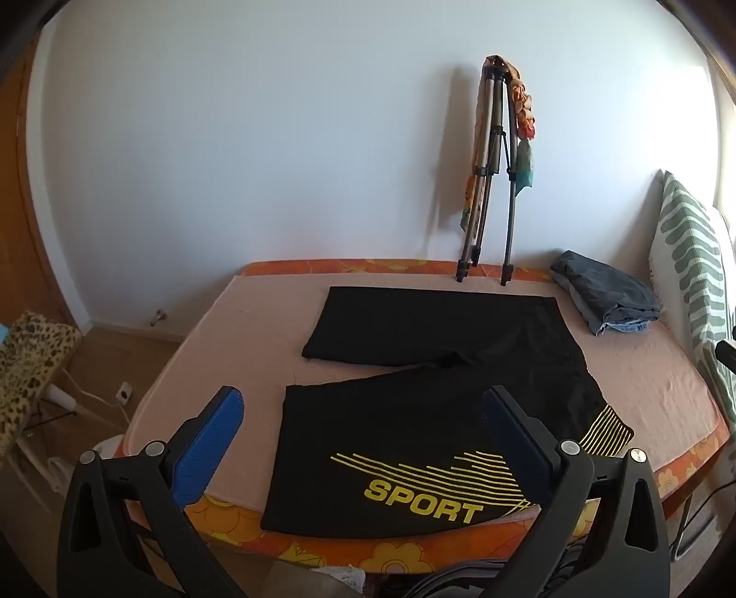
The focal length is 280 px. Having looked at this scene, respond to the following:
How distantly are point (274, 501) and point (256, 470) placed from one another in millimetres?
51

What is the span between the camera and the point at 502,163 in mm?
539

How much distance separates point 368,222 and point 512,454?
0.65 metres

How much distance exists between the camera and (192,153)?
1.942 ft

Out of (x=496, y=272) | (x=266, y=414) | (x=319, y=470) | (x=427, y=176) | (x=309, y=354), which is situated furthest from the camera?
(x=496, y=272)

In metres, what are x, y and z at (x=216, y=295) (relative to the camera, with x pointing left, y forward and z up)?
(0.484, 0.855, 0.030)

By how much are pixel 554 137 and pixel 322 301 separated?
684 millimetres

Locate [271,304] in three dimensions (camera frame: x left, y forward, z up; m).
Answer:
(0.185, 0.561, -0.002)

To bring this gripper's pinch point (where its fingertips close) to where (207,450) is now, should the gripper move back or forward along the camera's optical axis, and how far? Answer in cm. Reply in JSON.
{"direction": "back", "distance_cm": 5.7}

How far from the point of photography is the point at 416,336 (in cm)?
45.0

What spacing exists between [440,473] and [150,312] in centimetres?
121.4

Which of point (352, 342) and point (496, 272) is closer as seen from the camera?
point (352, 342)

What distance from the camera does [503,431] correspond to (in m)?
0.08

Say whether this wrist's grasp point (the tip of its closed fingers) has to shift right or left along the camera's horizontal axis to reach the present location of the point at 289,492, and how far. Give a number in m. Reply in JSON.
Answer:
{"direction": "left", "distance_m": 0.077}

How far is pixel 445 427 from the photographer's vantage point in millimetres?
308

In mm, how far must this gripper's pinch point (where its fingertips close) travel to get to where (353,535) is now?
206

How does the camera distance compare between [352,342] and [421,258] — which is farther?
[421,258]

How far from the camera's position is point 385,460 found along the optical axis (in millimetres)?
280

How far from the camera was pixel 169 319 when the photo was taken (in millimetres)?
958

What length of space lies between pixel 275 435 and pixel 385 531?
17.8 cm

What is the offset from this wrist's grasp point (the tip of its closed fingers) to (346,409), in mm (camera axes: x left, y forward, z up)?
(19, 209, -99)

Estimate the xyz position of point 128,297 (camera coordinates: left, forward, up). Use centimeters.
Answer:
(102.4, 92.9, 2.9)

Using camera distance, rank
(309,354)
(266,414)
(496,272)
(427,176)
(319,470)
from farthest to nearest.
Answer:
(496,272) → (427,176) → (309,354) → (266,414) → (319,470)

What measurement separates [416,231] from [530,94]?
1.534ft

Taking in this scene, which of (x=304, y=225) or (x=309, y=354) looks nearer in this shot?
(x=309, y=354)

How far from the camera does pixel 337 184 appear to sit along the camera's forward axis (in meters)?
0.63

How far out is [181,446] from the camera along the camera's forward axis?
6.4 centimetres
